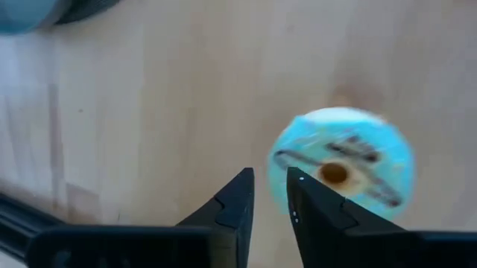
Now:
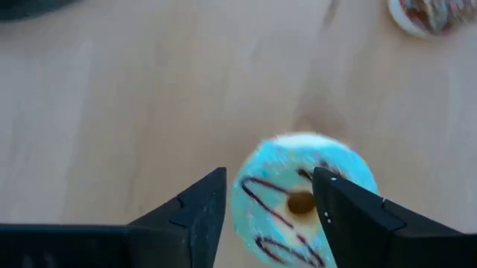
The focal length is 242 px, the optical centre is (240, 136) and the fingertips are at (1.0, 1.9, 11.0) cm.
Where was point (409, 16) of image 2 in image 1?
out of view
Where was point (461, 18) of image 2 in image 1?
out of view
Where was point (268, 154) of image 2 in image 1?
[300, 130]
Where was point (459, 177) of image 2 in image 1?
out of view
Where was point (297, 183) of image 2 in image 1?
[327, 156]
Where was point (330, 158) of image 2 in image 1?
[360, 134]
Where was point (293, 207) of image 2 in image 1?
[328, 175]
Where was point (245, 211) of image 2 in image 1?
[279, 179]
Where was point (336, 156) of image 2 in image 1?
[366, 132]
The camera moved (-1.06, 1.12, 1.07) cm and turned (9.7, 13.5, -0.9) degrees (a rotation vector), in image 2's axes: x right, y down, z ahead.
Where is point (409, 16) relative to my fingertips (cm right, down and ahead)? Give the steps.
In image 1: out of view, so can't triangulate
Depth ~ 12.8 cm
Right of the camera ~ 9.1 cm
Down from the camera ~ -6.5 cm
From the fingertips = (right, down, depth) - fingertips = (9.1, -6.5, 12.8) - (1.0, 1.9, 11.0) = (8.1, -8.4, 1.8) cm
Would closing now pinch that exact spot? no
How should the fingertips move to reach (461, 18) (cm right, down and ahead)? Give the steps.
In image 1: out of view, so can't triangulate
Depth ~ 12.5 cm
Right of the camera = (x - centre x) * depth / focal length = (461 - 240) * 12.5 / 242 = 11.4 cm
Down from the camera = (y - centre y) * depth / focal length = (18 - 136) * 12.5 / 242 = -6.1 cm
From the fingertips = (right, down, depth) - fingertips = (11.4, -6.1, 12.5) - (1.0, 1.9, 11.0) = (10.4, -8.0, 1.5) cm
Would closing now pinch that exact spot? no
